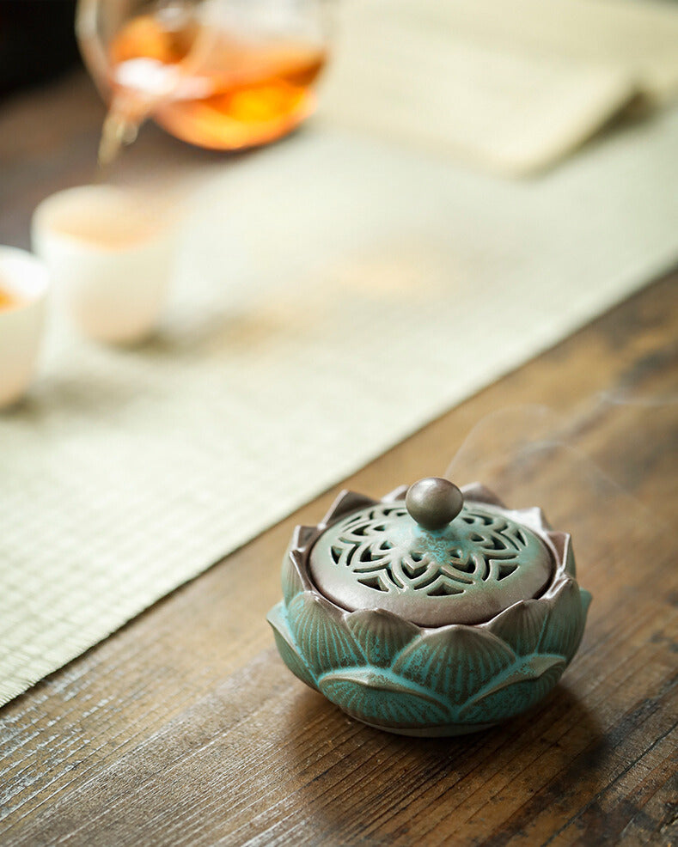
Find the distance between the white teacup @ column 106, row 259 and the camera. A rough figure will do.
The distance between the camera and the white teacup @ column 106, row 259 comes out to 72 centimeters.

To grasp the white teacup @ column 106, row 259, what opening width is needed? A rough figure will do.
Edge to edge, the white teacup @ column 106, row 259 spans 6 centimeters.

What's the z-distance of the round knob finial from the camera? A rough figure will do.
The distance between the camera and the round knob finial comes out to 47 centimeters.

